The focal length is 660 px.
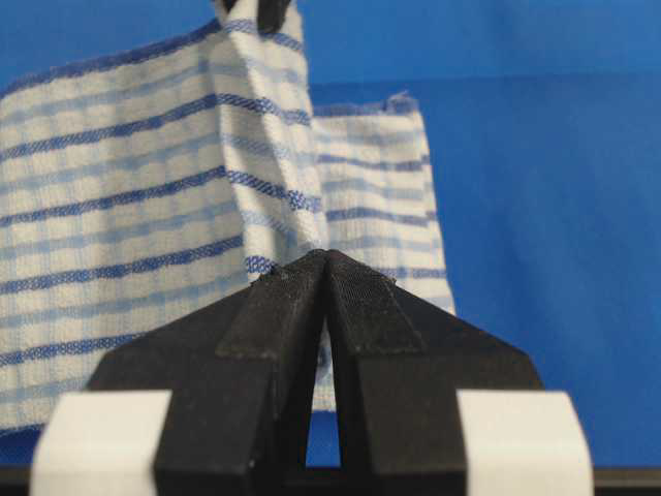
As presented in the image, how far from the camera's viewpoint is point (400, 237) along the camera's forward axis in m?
0.269

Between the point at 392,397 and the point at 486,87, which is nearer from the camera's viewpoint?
the point at 392,397

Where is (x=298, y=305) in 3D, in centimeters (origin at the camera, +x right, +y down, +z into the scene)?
(-0.3, 1.1, 11.6)

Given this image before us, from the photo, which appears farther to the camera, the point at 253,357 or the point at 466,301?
the point at 466,301

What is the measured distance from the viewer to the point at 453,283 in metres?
0.272

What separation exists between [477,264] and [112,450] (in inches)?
8.82

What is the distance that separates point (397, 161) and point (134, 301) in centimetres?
12.1

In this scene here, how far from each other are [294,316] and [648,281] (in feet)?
0.715

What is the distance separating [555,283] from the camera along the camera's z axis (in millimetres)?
272

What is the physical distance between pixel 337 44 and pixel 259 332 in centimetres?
23.9

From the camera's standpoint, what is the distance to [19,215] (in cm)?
26.0

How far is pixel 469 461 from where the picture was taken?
6.9cm

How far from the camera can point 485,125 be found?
30.0cm

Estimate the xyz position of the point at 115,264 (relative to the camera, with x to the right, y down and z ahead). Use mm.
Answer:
(-79, 8, 254)

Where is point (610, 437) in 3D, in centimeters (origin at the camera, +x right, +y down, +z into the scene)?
(11.2, 7.4, 25.1)

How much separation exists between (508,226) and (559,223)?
0.022m

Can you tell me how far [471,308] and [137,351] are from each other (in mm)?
196

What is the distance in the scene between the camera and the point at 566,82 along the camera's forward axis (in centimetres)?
30.9

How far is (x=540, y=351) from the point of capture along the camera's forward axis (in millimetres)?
262

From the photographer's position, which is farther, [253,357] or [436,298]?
[436,298]

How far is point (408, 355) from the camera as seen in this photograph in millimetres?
94
